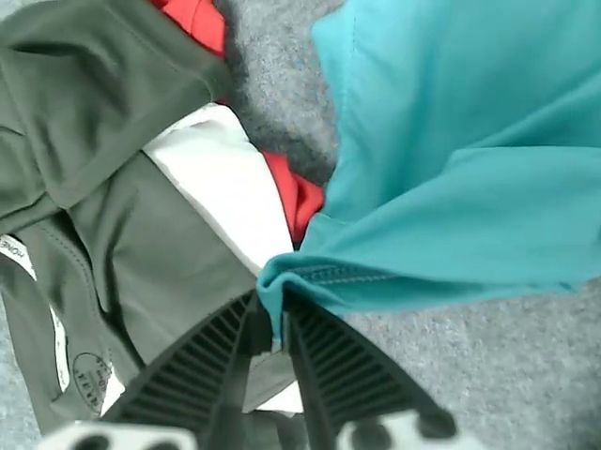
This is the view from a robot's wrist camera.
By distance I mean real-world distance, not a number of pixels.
**Question:** Distance of pixel 71,336 relative to pixel 23,413? No need to be exact.
**Answer:** around 119 mm

**Question:** Determine whether the dark olive shirt near 104,187 is located at a distance greater than 400 mm from the camera. (Y/N)
**Answer:** N

**Question:** Could you figure out which of pixel 23,413 and pixel 263,378 is farther away?
**Answer:** pixel 23,413

**Question:** camera to pixel 509,332 distance pls
No need to be exact.
**Answer:** around 181 mm

**Question:** Does the gap between the lens and pixel 213,49 exceed 100 mm? (Y/N)
**Answer:** Y

**Question:** i need the depth for pixel 71,336
No need to be exact.
**Answer:** around 190 mm

